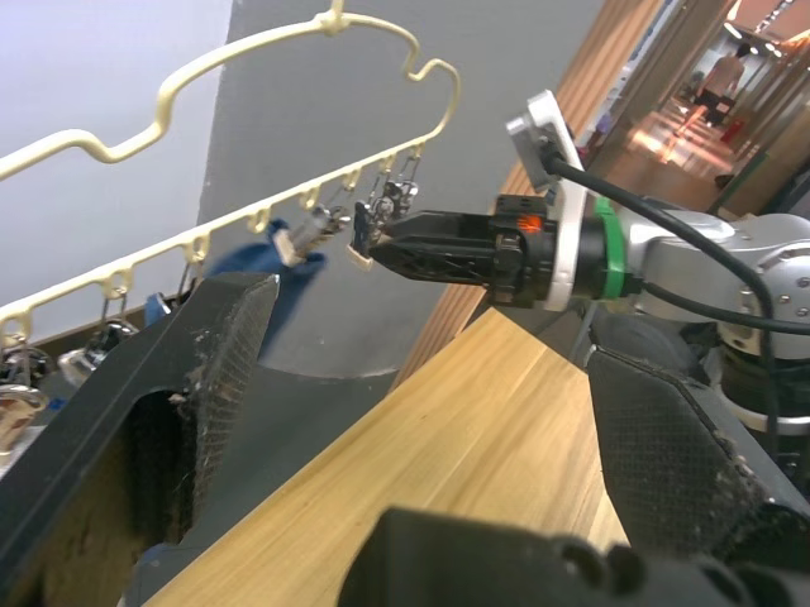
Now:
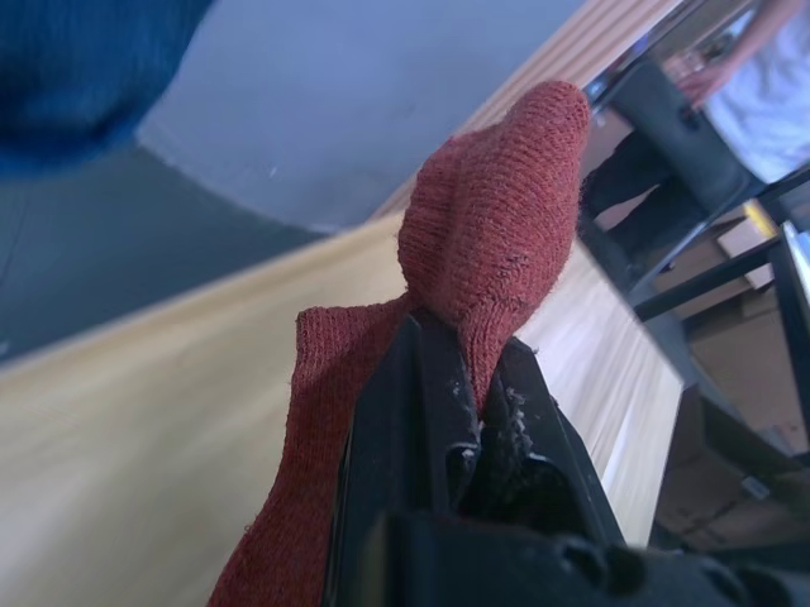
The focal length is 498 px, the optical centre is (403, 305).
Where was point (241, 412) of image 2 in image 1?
hidden
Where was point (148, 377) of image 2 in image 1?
[328, 540]
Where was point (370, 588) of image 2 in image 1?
on the gripper
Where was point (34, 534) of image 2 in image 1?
out of view
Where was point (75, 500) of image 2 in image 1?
out of view
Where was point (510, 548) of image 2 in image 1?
on the gripper
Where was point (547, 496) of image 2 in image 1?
on the gripper
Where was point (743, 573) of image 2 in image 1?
on the gripper
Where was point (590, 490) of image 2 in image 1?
on the gripper
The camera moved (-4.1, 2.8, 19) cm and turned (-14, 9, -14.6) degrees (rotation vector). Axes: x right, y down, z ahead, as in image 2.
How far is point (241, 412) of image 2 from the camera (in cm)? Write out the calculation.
In image 1: hidden, so can't triangulate
Depth ≈ 24.1 cm
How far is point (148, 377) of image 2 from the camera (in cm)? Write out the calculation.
In image 1: (328, 540)
Lens distortion: small
Without the rotation = (328, 540) rotated by (14, -9, 14.6) degrees = (214, 377)
Shift in x = 214 − 148 = 66 px
Pixels from centre = 214 − 403 = -189 px
Depth = (focal length × move right − pixels from centre × move ahead) / shift = (498 × (-4.1) − (-189) × 19) / 66 = (-2041.8 − (-3591)) / 66 = 1549.2 / 66 = 23.5 cm
